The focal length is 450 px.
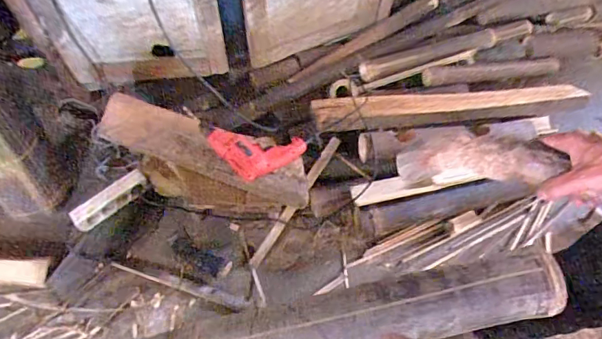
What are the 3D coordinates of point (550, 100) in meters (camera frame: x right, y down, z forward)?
(0.710, -0.195, 1.271)

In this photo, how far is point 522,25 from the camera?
1.430 meters

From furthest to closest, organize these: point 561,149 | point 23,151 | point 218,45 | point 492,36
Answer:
point 492,36, point 218,45, point 23,151, point 561,149

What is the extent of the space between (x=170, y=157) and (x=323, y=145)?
1.257ft

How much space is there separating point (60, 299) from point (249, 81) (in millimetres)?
755

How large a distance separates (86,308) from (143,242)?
0.199 meters

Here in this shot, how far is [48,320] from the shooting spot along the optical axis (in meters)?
1.079

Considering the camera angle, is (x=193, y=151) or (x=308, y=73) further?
(x=308, y=73)

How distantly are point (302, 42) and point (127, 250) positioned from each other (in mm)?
757

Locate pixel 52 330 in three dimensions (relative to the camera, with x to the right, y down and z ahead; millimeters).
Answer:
(-597, 386, 1072)

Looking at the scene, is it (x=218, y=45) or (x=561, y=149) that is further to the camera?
(x=218, y=45)

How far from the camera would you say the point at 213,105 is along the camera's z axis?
1.348 metres

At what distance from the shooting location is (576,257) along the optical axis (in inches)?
26.41

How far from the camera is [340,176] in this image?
1.205 meters

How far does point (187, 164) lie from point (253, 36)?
41.6 centimetres

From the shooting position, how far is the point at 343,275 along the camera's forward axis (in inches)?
45.40

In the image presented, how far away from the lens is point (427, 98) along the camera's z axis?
1277mm

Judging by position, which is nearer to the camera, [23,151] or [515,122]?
[23,151]

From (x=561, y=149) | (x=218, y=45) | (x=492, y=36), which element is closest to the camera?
(x=561, y=149)

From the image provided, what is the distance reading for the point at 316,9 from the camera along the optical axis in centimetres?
125.8

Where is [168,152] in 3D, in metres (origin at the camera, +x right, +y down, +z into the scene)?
(-0.326, -0.041, 1.097)

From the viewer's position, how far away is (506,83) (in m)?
1.422

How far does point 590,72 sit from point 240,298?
4.354 feet
